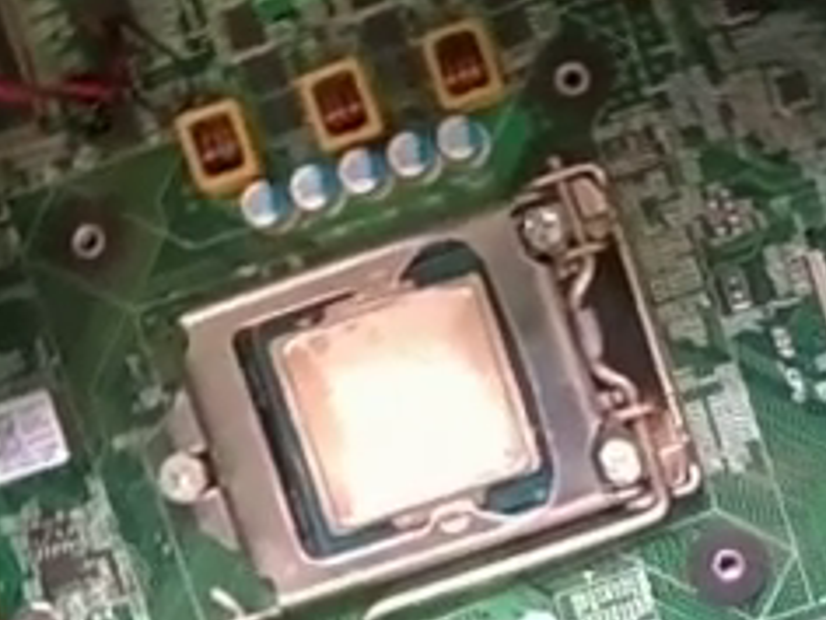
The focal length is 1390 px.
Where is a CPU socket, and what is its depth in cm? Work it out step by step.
Position in the image: (442, 404)
Opposite edges: (197, 516), (653, 337)
Span in the image = sqrt((653 - 197)**2 + (516 - 337)**2) = 490 px
Actual span ~ 7.3 cm
Depth = focal length * actual span / span in the image = 1390 * 7.3 / 490 = 20.7 cm
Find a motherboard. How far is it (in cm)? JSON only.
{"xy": [201, 334], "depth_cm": 20.2}
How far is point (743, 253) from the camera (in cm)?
20.5
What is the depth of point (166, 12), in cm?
20.4
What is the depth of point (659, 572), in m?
0.209
